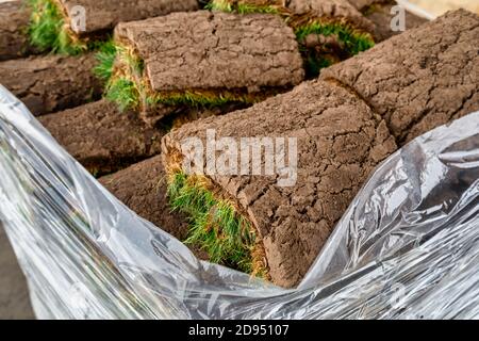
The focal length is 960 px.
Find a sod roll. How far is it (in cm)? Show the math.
Pixel: (318, 176)
Endpoints: (205, 248), (361, 101)
Span in pixels = √((361 − 205)² + (248 − 101)²) = 214 px
Actual span ≈ 37.0 cm
Depth = focal length × actual span ÷ span in pixels = 960 × 37.0 ÷ 214 = 166.0 cm
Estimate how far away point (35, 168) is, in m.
1.763
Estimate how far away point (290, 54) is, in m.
1.985
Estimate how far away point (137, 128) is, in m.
2.071
